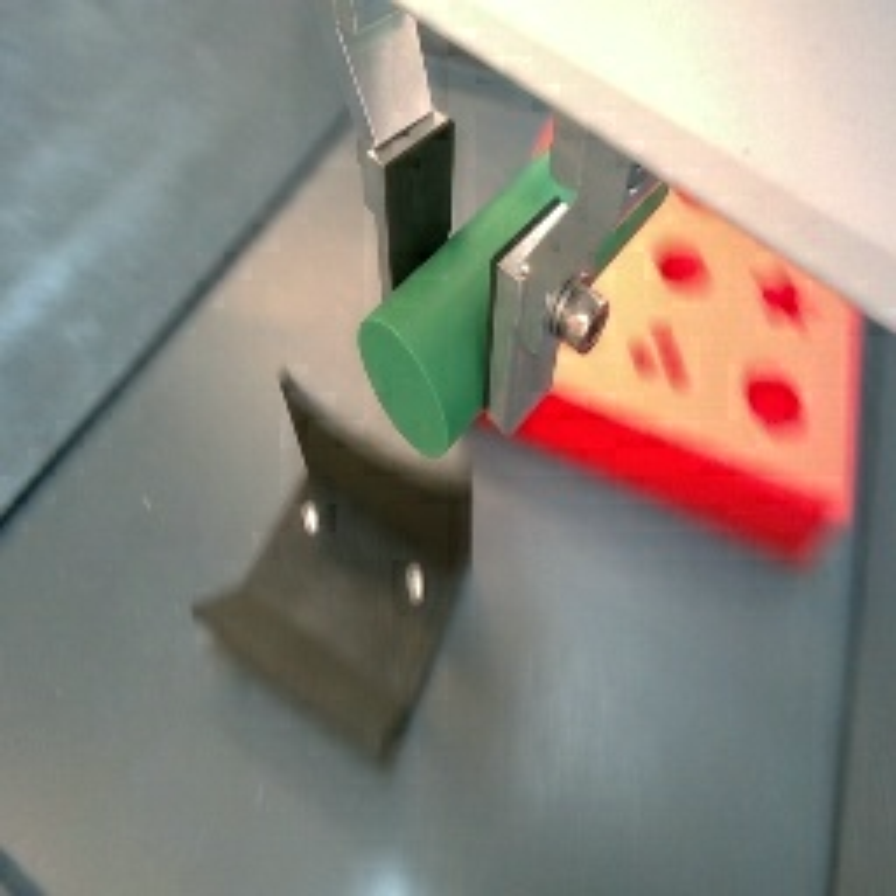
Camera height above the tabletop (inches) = 12.0
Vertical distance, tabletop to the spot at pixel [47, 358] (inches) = 1.4
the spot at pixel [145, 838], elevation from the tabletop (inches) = 0.0
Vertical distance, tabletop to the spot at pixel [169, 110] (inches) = 2.8
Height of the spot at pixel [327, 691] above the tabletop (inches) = 1.2
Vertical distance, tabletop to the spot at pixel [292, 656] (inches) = 1.0
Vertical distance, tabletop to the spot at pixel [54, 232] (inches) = 2.6
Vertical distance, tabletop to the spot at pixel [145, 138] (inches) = 2.7
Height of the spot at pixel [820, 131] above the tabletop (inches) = 10.7
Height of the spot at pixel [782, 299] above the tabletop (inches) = 1.8
